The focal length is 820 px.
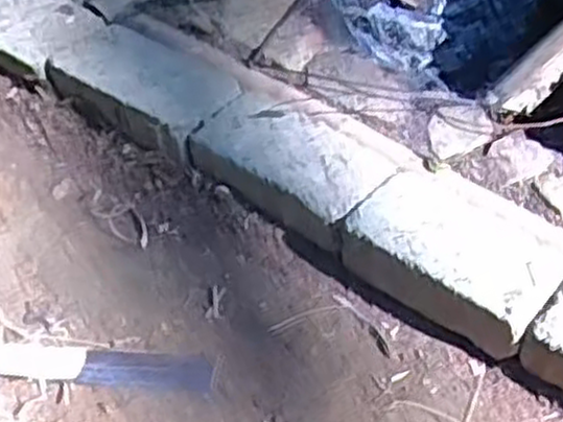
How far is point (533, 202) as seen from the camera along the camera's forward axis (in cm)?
83.7

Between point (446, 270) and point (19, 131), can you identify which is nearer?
point (446, 270)

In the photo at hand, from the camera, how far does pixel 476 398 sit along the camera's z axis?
29.01 inches

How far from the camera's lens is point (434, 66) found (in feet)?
3.723

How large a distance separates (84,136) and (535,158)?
51.4 cm

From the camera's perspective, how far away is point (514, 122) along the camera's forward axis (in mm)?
983

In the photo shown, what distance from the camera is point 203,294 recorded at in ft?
2.799

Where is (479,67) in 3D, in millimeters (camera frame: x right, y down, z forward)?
(281, -205, 1148)

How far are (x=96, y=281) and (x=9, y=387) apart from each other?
134 mm

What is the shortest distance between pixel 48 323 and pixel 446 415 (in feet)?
1.297

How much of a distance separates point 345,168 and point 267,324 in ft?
0.589

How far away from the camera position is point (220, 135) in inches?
35.55

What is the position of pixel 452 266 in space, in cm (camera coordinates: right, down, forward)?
(16.1, 5.2, 75.6)

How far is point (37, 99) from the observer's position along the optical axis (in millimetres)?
1030

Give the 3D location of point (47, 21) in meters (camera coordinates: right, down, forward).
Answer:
(-0.270, -0.222, 1.054)

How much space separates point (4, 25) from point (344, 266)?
1.687ft

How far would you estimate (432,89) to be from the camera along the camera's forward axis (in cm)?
102.4

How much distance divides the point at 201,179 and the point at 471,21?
521 millimetres

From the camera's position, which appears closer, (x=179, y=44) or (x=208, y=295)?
(x=208, y=295)

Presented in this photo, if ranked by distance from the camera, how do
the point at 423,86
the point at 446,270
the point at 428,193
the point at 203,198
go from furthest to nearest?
1. the point at 423,86
2. the point at 203,198
3. the point at 428,193
4. the point at 446,270

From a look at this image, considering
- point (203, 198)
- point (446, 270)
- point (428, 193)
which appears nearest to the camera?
point (446, 270)

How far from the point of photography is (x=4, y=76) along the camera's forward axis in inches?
42.17
